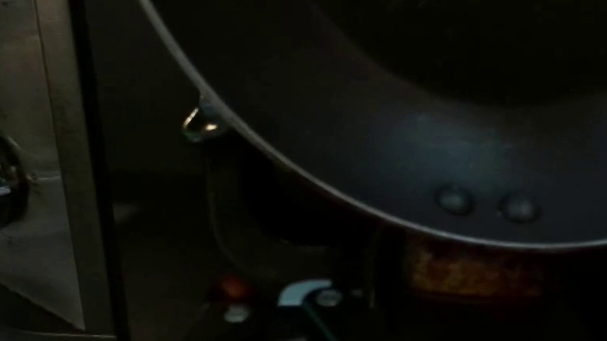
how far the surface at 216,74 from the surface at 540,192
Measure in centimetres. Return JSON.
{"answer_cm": 8.5}
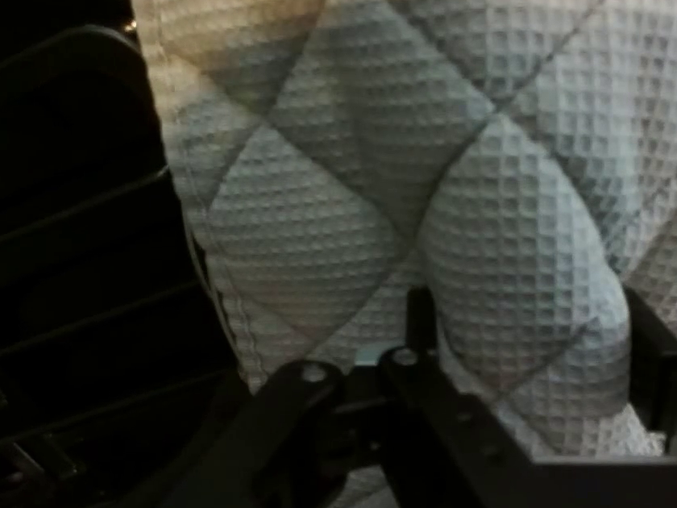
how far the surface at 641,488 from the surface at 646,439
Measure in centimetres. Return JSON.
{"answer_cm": 7.4}
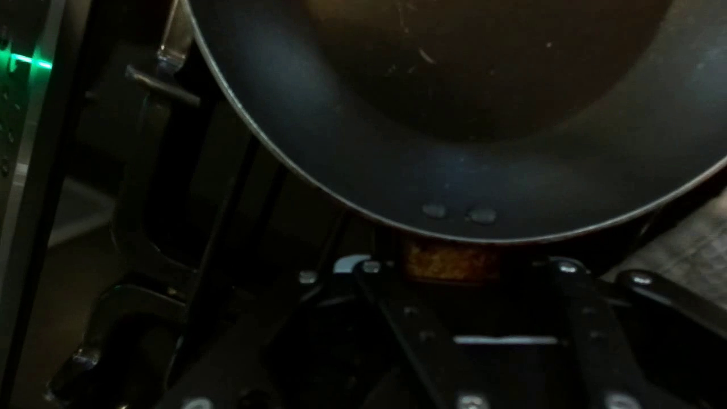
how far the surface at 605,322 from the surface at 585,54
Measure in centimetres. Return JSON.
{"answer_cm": 10.7}
